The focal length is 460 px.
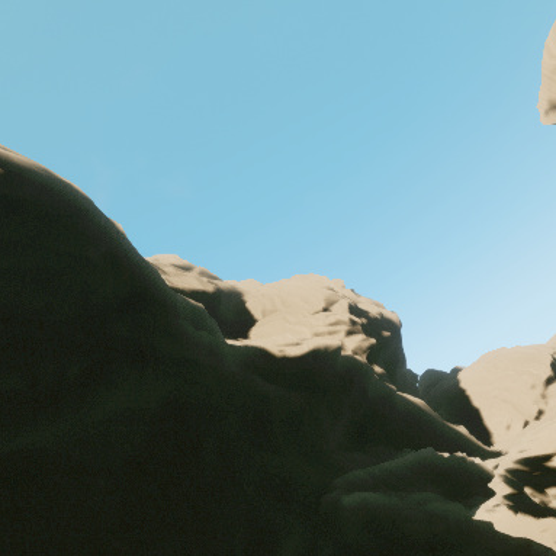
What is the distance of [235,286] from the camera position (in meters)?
70.4

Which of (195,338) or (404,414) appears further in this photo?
(404,414)

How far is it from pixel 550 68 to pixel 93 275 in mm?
29398

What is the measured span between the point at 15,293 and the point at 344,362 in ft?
93.7

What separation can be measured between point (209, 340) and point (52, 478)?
1329cm

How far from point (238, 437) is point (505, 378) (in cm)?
4041

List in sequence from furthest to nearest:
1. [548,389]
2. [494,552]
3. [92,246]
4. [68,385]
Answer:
1. [548,389]
2. [92,246]
3. [494,552]
4. [68,385]

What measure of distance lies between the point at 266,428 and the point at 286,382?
752cm

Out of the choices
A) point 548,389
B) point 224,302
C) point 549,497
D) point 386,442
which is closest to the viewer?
point 549,497

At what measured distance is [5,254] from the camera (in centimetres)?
2168

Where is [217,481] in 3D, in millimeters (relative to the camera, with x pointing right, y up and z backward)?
(-3187, -10616, -22947)

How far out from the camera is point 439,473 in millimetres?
29749

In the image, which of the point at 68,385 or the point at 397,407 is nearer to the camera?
the point at 68,385

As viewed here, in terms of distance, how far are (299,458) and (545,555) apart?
46.1ft

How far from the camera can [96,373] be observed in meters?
20.3

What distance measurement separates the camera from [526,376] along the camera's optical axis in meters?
53.4

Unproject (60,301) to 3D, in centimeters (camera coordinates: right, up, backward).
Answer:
(-1134, -129, -2328)

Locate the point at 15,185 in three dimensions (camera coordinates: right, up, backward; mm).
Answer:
(-13849, 4772, -24015)

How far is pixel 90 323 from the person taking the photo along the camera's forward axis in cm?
2296

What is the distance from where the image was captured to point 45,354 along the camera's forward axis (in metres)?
19.0

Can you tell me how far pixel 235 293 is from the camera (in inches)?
2613

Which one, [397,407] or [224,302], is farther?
[224,302]

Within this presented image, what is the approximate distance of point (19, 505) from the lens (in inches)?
600
